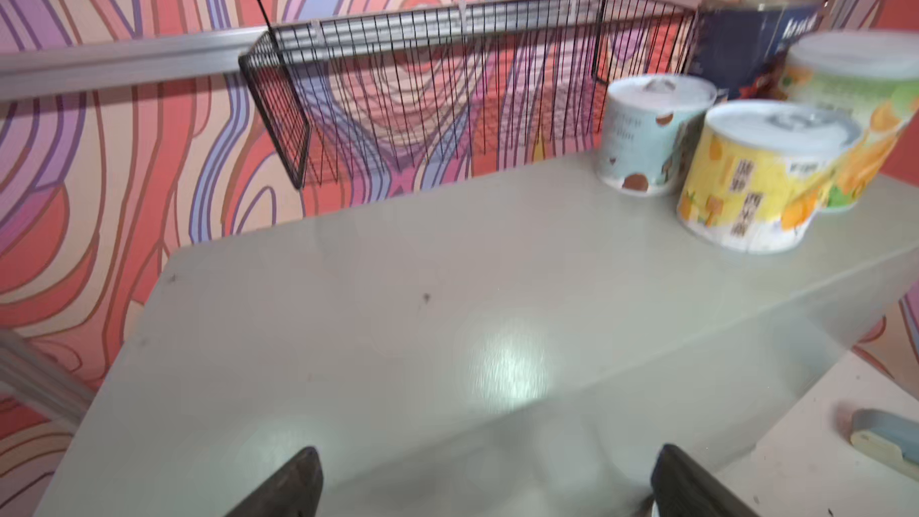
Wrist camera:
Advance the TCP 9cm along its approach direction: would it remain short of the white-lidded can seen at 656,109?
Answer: yep
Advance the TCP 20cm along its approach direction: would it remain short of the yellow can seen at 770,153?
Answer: nope
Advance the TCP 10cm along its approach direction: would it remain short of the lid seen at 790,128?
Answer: yep
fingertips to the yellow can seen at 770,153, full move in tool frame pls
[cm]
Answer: right 15.2cm / up 6.1cm / forward 12.3cm
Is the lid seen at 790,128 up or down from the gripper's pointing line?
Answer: up
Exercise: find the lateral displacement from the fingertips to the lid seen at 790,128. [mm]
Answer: right 176mm
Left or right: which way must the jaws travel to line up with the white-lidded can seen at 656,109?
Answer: right
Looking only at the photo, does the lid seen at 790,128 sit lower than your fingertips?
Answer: nope
